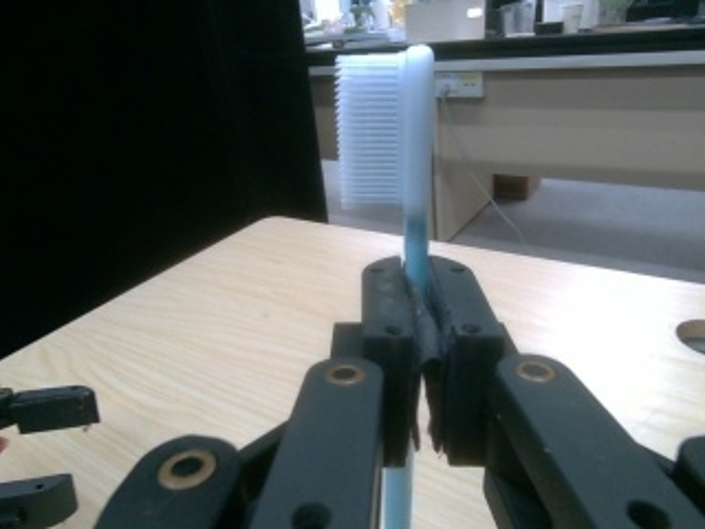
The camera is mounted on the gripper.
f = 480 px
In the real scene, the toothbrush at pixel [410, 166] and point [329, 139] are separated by 80.9 inches, point to point.
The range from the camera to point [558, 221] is 82.7 inches.
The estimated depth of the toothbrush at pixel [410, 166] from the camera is 3.5 inches.
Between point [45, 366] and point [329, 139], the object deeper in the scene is point [329, 139].
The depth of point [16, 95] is 43.0 inches.
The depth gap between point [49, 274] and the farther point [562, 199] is 42.2 inches.
